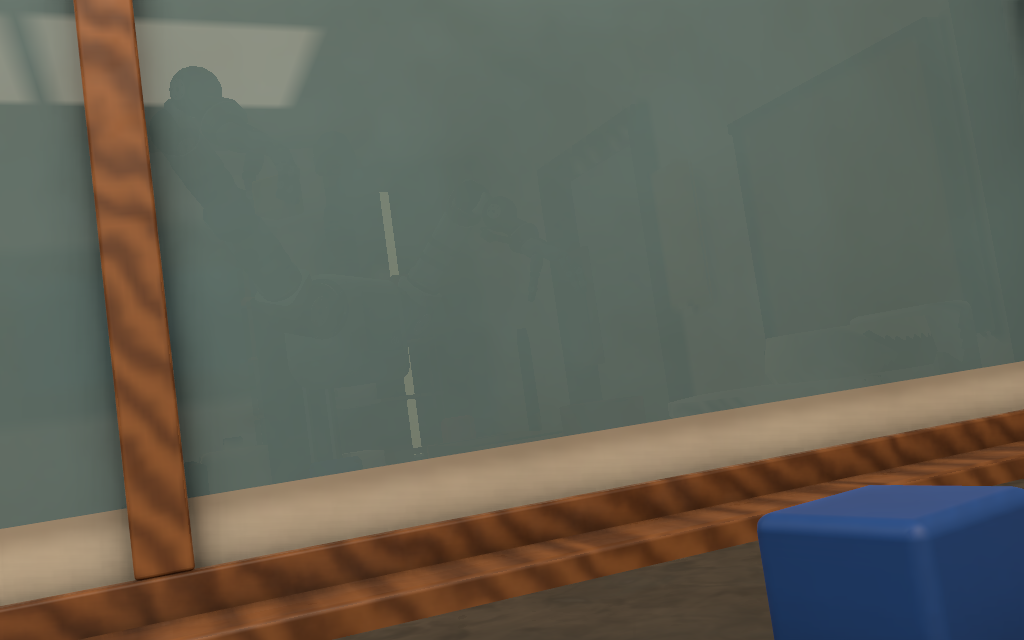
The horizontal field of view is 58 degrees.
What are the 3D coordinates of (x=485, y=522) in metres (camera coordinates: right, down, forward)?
(-0.021, 0.160, 0.729)

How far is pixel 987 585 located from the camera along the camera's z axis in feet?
0.89

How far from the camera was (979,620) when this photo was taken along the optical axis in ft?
0.87

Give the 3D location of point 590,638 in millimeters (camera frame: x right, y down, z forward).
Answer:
(36, 147, 425)

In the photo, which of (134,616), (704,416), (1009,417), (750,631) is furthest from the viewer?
(1009,417)

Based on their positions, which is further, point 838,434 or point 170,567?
point 838,434

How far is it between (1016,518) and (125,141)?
2.004 ft

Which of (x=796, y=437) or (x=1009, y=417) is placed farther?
(x=1009, y=417)

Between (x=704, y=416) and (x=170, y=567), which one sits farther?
(x=704, y=416)

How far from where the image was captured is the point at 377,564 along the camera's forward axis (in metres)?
0.69

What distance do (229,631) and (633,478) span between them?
0.37 m

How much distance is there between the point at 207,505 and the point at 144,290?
165 millimetres

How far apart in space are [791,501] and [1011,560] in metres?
0.51

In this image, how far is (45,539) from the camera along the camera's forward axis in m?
0.64

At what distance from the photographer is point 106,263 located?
0.65 meters

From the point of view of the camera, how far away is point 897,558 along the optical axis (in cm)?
26.4

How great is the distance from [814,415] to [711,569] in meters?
0.41

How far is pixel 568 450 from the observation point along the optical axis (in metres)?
0.80

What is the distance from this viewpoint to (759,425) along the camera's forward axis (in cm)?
87.3

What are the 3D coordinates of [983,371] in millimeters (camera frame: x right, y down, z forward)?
(506, 55, 988)

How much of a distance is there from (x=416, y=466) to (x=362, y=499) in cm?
5.0

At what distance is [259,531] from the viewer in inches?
27.32

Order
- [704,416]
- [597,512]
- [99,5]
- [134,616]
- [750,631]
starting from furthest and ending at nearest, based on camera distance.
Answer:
[704,416] > [597,512] > [99,5] > [134,616] > [750,631]
